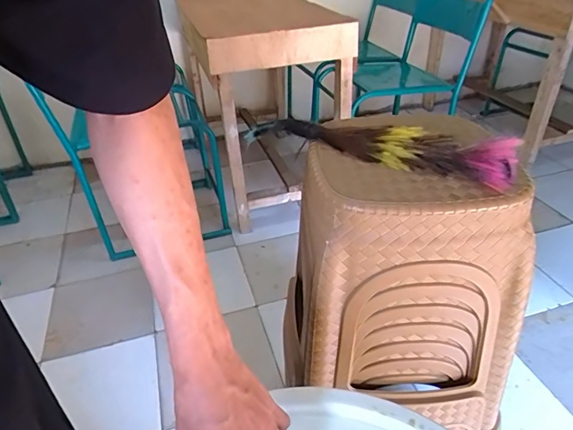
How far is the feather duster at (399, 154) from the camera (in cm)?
58.0
